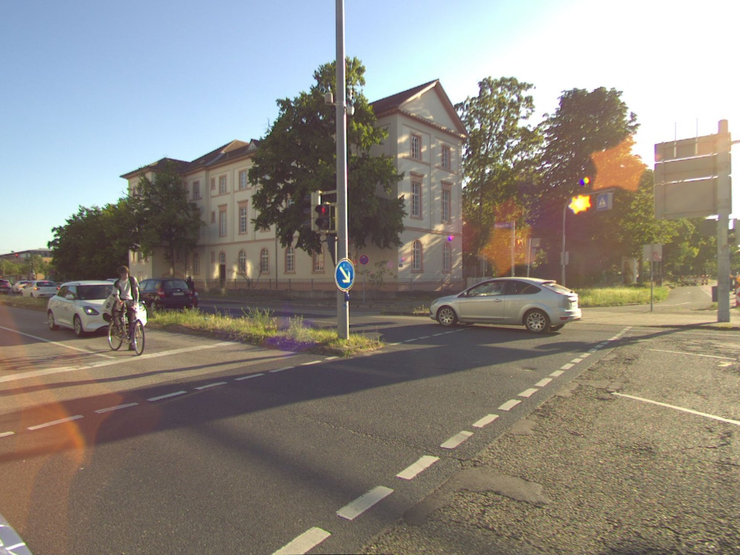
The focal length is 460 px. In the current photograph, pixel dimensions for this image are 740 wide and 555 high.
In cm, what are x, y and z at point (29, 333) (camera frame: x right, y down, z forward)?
(-1003, 159, 1308)

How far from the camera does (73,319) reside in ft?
39.7

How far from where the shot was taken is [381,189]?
32.7m

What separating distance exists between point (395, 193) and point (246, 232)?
17.7 meters

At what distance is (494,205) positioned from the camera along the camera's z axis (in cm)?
3890

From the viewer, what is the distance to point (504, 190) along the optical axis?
42253 mm

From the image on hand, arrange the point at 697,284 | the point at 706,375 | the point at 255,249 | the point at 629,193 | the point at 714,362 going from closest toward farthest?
1. the point at 706,375
2. the point at 714,362
3. the point at 629,193
4. the point at 255,249
5. the point at 697,284

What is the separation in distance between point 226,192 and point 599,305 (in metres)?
40.0

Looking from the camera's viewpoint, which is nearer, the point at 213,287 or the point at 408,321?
the point at 408,321

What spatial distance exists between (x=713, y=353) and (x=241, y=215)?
40900mm

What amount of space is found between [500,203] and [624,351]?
3129 centimetres

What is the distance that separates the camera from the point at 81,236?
5746 centimetres

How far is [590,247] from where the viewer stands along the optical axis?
117 feet

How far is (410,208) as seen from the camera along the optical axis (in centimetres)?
3299

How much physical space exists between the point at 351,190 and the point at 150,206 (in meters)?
29.3

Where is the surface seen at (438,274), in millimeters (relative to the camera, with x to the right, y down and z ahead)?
(5156, -238, 35599)

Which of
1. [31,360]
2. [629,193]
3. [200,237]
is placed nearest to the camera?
[31,360]

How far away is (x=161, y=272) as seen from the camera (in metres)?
47.9

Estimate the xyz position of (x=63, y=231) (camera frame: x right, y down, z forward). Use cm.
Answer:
(-4210, -614, 6115)

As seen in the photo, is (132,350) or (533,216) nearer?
(132,350)

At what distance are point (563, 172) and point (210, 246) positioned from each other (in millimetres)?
33983

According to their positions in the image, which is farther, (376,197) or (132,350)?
(376,197)

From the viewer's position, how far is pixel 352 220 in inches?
1215
